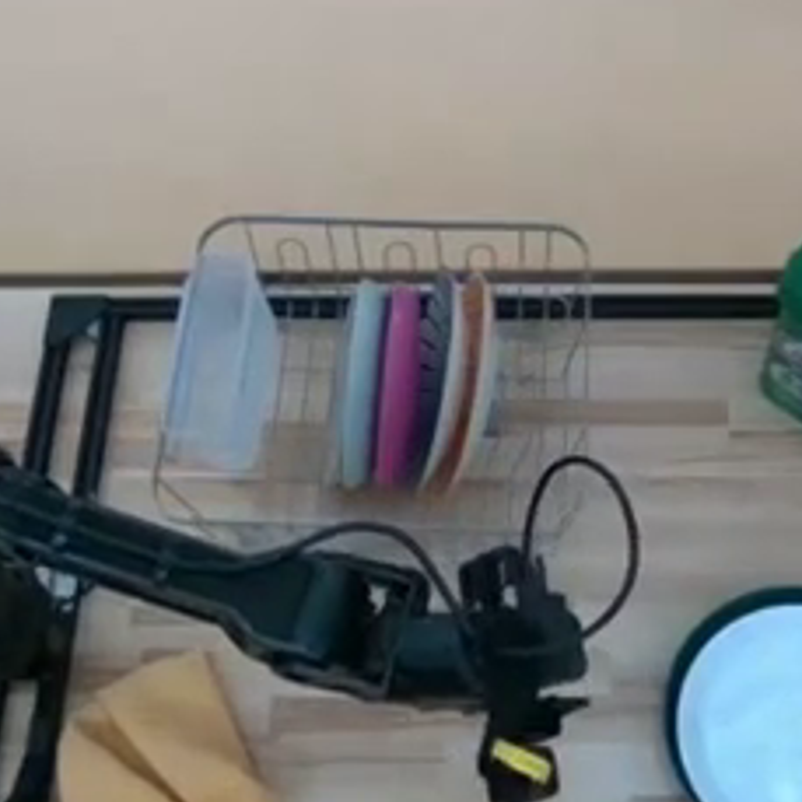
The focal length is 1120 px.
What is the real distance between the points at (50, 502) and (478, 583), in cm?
30.5
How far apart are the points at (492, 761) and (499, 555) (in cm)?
14.5
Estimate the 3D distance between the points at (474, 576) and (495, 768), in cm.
14.0
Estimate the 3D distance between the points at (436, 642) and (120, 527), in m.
0.197
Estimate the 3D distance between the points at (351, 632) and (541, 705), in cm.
17.0
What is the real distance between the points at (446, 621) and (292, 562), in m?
0.102
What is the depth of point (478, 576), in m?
0.820
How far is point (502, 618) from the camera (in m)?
0.667
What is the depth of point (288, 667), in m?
0.664
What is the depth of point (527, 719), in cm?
77.0
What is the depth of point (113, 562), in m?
0.647
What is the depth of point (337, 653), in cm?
66.5
